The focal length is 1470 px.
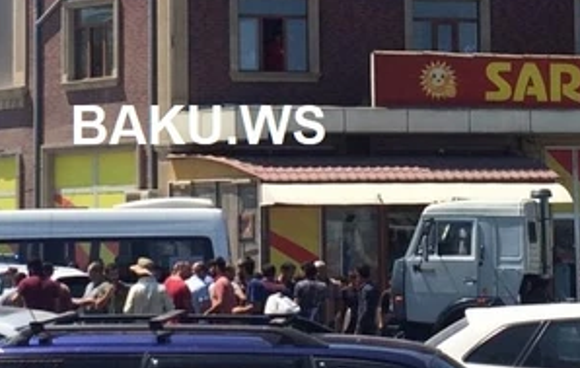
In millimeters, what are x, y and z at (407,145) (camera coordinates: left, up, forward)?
(-2324, 767, 29072)

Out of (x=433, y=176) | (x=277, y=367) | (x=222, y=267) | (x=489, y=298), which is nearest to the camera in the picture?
(x=277, y=367)

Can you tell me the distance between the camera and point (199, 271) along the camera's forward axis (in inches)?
727

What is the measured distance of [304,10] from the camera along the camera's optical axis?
29250 millimetres

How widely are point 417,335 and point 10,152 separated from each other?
39.8ft

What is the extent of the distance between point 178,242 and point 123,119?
8.98m

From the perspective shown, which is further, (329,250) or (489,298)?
(329,250)

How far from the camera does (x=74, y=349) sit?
24.1 ft

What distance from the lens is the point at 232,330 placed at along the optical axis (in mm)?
7404

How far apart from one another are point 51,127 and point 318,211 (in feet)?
19.9

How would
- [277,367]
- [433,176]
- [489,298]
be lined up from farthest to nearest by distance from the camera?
[433,176]
[489,298]
[277,367]

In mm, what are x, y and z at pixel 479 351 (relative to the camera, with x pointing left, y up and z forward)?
(-1311, -1156, 10131)

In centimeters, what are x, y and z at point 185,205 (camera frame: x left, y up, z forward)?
(154, -32, 2181)

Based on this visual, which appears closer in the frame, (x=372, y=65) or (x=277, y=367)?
(x=277, y=367)

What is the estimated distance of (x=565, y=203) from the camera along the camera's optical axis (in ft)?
88.0

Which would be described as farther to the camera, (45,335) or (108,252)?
(108,252)

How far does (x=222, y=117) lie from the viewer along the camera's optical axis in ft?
90.2

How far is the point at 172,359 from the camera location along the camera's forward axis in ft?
23.8

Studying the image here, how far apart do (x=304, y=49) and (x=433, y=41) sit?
2.65m

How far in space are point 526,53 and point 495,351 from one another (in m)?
20.6

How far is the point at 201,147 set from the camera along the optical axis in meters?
28.2

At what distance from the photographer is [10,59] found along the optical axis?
3122 cm

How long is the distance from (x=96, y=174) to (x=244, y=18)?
435cm
